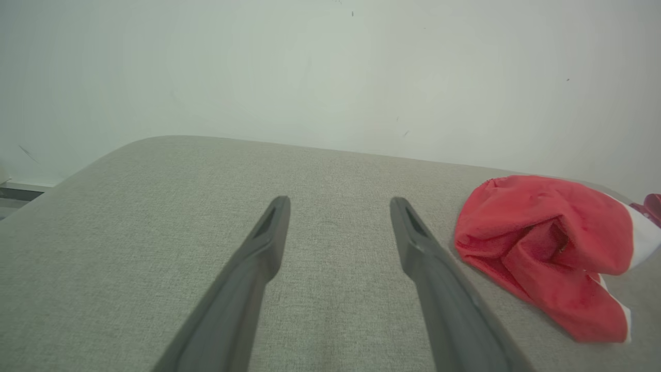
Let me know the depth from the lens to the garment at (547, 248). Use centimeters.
Maybe 21.5 centimeters.
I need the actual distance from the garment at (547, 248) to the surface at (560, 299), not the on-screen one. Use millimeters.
Approximately 42 millimeters.
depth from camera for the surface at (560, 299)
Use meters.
0.200 meters or so.
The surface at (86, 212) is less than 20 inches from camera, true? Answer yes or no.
Yes
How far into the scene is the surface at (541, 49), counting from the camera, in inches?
23.1 inches.
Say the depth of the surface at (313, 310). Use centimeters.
I'd estimate 19.8 centimeters.
